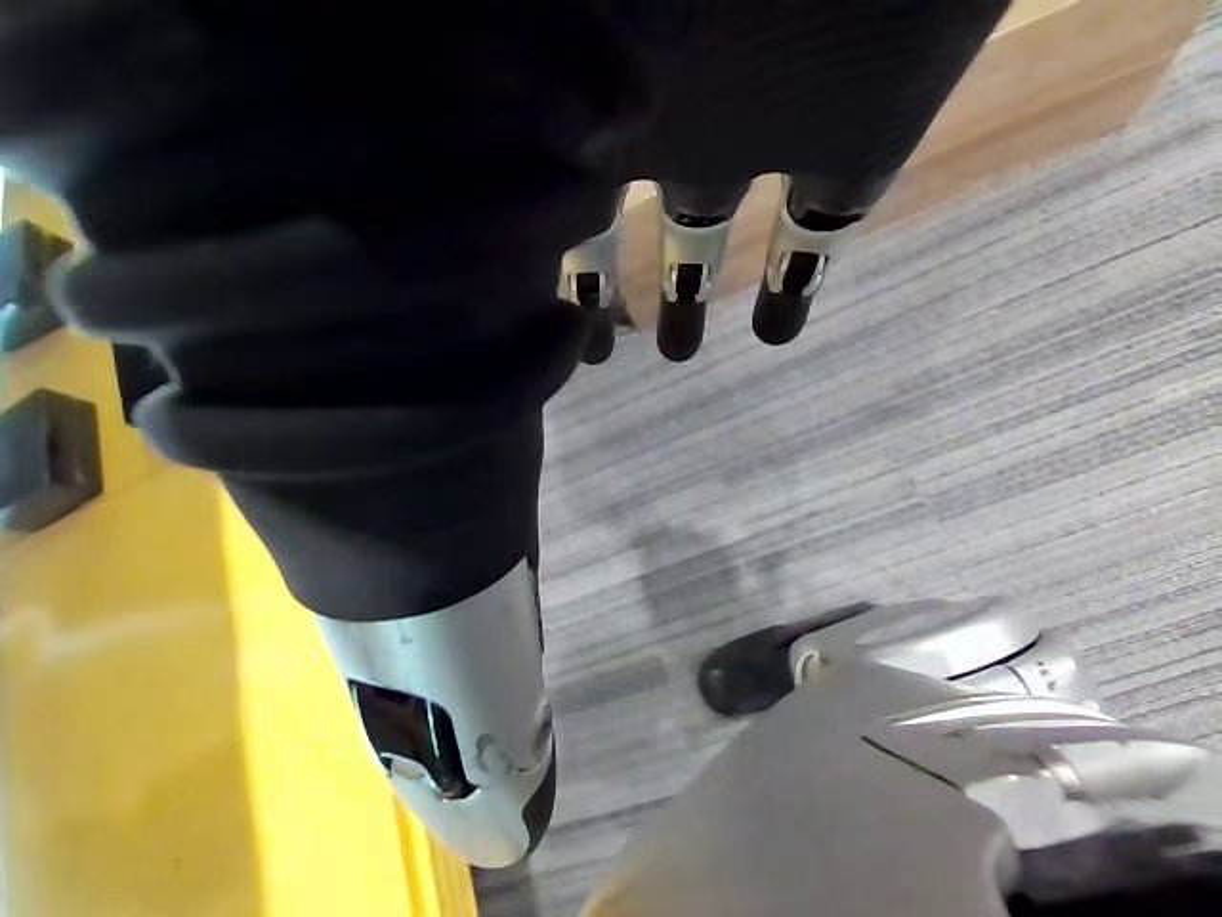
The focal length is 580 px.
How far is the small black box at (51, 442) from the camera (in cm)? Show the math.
Actual size ≈ 12.7 cm
Edge pixels: (51, 392), (51, 522)
Size in the image = 522 - 392 = 130 px
Depth = focal length × actual size / size in the image = 580 × 12.7 / 130 = 56.7 cm
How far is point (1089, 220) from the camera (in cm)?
55.6
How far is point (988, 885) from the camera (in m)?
0.074
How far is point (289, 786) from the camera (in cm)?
43.9
